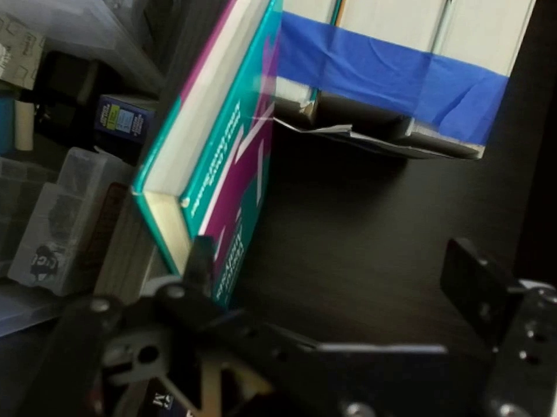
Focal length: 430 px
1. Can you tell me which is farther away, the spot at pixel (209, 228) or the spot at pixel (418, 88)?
The spot at pixel (418, 88).
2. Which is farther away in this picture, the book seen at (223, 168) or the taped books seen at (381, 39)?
The taped books.
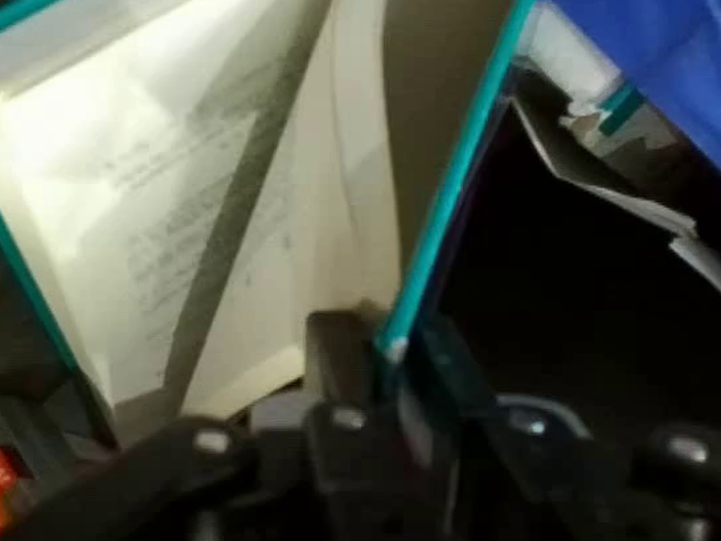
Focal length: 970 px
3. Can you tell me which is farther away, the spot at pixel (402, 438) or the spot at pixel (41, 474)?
The spot at pixel (41, 474).
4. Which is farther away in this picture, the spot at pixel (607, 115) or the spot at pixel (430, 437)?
The spot at pixel (607, 115).
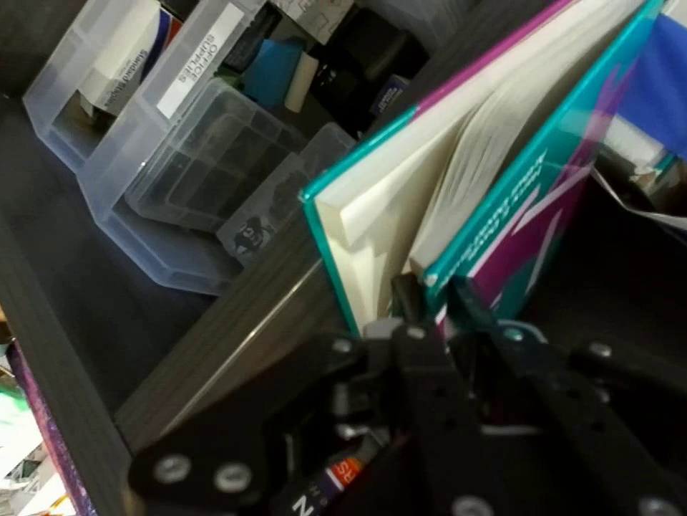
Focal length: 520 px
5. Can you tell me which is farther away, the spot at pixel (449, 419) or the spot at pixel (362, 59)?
The spot at pixel (362, 59).
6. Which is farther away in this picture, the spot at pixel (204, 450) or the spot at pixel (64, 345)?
The spot at pixel (64, 345).
